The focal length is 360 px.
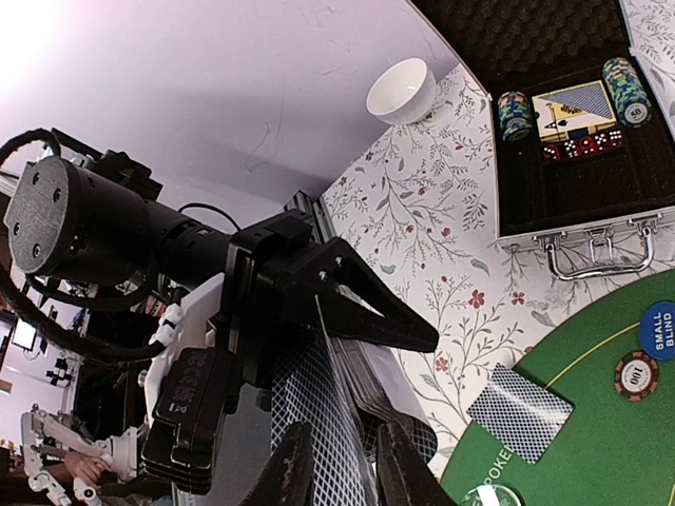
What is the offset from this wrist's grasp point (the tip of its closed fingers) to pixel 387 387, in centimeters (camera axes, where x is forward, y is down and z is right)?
(3.8, 0.0, 1.7)

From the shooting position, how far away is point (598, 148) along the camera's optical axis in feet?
0.960

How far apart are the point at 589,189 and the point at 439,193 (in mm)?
195

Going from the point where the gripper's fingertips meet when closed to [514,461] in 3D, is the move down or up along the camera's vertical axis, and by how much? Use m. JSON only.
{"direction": "down", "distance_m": 0.132}

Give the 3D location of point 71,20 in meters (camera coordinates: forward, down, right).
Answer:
(0.373, -0.362, -0.422)

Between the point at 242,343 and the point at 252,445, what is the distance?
0.435 meters

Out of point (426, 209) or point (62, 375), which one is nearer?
point (426, 209)

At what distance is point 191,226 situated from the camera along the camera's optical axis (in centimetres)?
20.3

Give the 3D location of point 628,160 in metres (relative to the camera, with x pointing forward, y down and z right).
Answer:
(0.272, -0.090, 0.289)

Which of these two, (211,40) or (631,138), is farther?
(211,40)

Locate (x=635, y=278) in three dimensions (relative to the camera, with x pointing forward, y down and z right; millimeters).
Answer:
(241, 24, 260)

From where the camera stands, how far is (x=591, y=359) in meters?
0.245

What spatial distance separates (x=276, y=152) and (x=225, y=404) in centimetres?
58.4

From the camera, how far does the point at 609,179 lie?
28.5cm

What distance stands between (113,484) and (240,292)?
108.0cm

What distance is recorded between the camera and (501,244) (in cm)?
33.2

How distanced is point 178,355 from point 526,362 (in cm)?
29.0

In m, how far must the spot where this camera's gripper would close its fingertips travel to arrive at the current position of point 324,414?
0.047

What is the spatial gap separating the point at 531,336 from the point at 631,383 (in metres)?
0.107

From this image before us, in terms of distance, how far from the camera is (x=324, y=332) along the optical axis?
0.507 ft

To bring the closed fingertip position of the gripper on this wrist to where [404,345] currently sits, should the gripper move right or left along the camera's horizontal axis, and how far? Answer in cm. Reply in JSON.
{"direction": "right", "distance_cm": 2.9}

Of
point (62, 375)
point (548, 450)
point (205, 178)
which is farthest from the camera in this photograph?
point (62, 375)

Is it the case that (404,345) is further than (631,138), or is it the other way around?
(631,138)

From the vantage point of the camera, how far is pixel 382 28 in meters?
0.518

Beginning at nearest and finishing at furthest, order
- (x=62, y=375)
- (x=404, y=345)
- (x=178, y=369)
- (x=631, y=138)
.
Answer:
(x=178, y=369), (x=404, y=345), (x=631, y=138), (x=62, y=375)

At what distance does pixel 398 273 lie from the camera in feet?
1.469

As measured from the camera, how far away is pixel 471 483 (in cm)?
26.9
